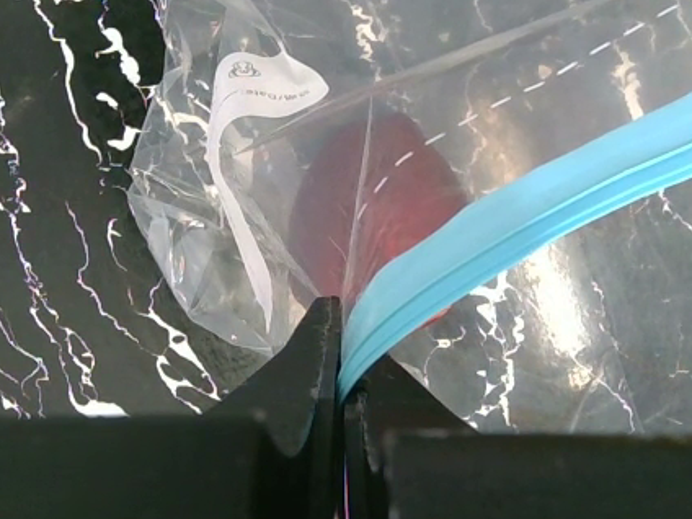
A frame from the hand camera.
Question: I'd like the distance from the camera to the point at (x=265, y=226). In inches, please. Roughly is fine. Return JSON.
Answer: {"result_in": 12}

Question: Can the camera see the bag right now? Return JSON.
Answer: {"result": true}

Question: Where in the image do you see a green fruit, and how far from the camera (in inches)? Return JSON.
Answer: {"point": null, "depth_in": null}

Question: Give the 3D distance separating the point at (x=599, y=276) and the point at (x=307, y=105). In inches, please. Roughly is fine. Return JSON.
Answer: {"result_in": 7}

